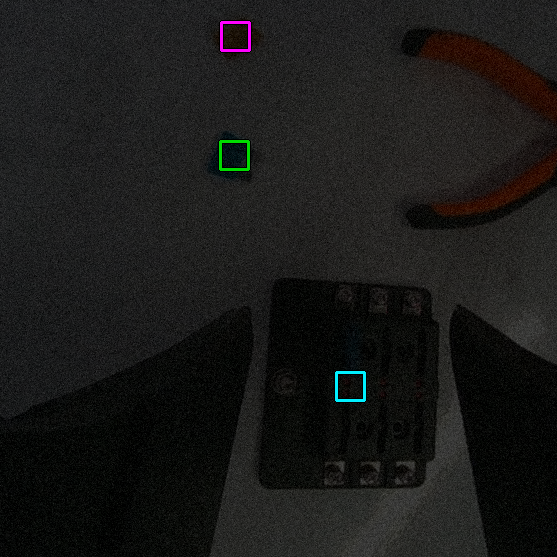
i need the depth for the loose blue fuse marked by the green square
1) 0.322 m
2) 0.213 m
2) 0.213 m
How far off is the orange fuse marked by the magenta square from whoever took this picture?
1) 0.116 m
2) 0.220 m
2) 0.220 m
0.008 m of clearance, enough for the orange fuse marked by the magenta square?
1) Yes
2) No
2) No
